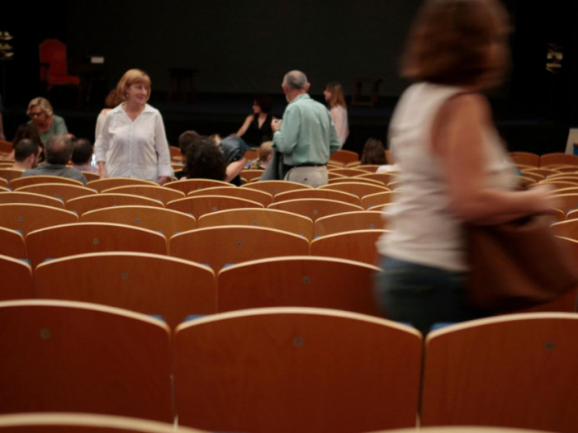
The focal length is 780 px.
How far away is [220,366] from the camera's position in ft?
5.25

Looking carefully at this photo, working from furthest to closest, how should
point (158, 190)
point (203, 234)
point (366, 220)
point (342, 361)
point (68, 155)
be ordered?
point (68, 155)
point (158, 190)
point (366, 220)
point (203, 234)
point (342, 361)

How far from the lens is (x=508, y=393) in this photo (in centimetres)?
162

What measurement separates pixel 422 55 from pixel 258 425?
0.91 meters

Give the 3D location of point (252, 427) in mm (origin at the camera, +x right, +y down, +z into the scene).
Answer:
(-77, 445, 1634)

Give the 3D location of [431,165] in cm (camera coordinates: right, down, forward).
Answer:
(33, -12, 177)

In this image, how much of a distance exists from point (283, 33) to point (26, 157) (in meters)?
12.3

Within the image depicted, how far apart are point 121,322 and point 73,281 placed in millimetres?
711

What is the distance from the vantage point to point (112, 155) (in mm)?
5570

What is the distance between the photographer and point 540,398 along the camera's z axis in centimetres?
162

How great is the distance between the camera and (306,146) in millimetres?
5553

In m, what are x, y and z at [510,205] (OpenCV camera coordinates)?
(0.49, -0.02, 1.70)

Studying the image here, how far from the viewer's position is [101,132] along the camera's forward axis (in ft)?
18.5

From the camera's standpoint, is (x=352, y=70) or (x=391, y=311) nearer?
(x=391, y=311)

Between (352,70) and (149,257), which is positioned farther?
(352,70)

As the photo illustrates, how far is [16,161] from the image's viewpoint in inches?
233

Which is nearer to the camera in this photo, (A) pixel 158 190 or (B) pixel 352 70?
(A) pixel 158 190

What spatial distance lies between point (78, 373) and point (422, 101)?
0.98 metres

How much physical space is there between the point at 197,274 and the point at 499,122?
11136mm

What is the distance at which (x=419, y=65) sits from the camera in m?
1.80

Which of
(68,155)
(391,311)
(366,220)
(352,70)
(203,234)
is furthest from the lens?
(352,70)

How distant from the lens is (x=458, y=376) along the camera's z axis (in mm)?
1604

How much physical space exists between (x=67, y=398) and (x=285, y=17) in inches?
650
